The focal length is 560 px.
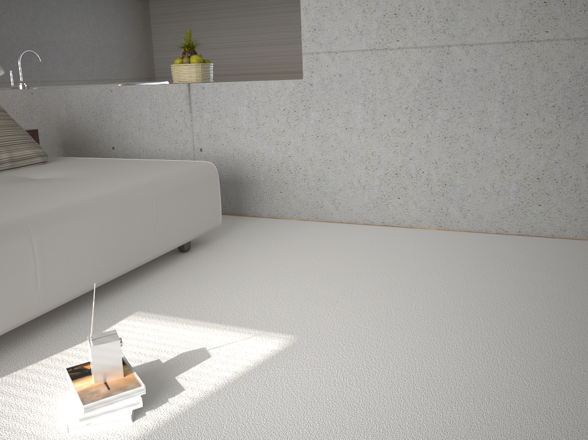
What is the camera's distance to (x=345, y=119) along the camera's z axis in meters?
3.77

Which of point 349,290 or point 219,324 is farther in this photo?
point 349,290

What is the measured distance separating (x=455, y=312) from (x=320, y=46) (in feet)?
6.84

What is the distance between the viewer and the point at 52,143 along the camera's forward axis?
4879 millimetres

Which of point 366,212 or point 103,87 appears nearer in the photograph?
point 366,212

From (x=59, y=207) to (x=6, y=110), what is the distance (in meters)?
3.14

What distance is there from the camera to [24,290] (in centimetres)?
226

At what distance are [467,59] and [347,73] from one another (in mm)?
783

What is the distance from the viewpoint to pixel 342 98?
3742 mm

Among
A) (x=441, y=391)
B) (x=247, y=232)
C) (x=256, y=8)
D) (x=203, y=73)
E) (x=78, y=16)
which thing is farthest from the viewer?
(x=256, y=8)

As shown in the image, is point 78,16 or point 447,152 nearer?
point 447,152

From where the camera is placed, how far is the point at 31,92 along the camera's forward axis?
4.84 meters

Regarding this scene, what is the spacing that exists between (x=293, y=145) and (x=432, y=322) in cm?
196

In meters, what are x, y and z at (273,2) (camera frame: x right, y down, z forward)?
(-0.30, -3.19, 7.99)

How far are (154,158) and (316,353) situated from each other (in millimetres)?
2817

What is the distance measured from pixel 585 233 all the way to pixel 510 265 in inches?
28.3

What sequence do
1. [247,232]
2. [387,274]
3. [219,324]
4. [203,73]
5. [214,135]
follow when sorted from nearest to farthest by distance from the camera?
[219,324] → [387,274] → [247,232] → [214,135] → [203,73]

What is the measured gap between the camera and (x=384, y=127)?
12.1ft

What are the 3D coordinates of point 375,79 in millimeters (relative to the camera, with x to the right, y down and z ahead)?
(538, -927, 3620)

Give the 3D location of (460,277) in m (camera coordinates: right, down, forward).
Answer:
(0.84, 0.29, 2.84)

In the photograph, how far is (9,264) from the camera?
7.17 ft

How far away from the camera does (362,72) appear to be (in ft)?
12.0

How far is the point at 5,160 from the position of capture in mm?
3450
